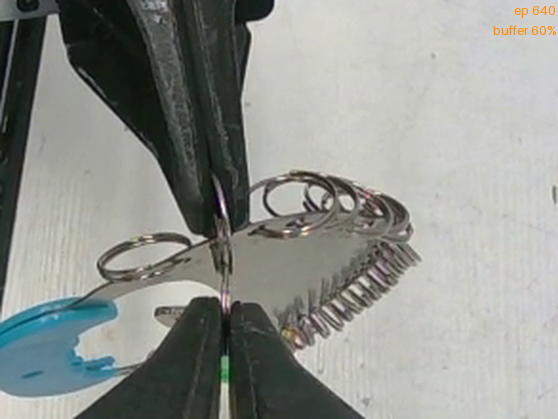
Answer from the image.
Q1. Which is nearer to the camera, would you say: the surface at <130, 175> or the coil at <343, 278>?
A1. The coil at <343, 278>

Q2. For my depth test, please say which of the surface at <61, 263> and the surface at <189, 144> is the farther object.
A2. The surface at <61, 263>

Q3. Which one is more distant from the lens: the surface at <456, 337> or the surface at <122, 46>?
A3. The surface at <456, 337>

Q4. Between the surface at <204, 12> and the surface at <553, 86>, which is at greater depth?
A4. The surface at <553, 86>

